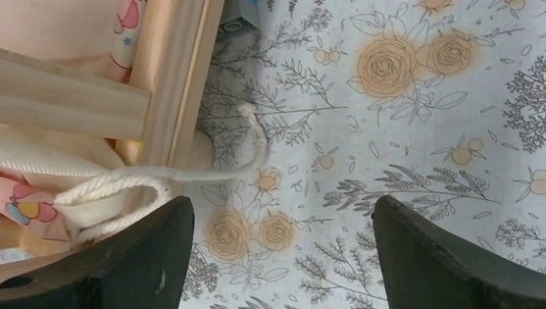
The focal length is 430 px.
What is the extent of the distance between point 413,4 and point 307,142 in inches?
4.68

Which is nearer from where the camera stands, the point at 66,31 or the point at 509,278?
the point at 509,278

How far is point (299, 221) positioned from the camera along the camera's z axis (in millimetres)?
307

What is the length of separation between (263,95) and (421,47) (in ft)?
0.390

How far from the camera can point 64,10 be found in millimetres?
200

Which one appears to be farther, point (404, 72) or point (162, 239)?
point (404, 72)

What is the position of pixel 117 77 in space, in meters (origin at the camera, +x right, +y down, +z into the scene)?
(-0.080, -0.040, 0.219)

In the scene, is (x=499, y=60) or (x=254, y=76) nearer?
(x=499, y=60)

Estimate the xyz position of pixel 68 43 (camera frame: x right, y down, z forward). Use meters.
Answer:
(-0.098, -0.053, 0.204)

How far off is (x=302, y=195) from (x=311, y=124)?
0.052 metres

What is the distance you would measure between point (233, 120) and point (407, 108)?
132mm

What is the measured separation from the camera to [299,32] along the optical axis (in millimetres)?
315

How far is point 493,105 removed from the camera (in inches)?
10.21

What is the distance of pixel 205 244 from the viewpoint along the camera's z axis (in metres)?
0.338

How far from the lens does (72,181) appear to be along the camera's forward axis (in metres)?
0.197

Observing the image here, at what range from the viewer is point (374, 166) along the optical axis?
0.287 metres

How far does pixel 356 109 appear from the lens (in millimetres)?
295
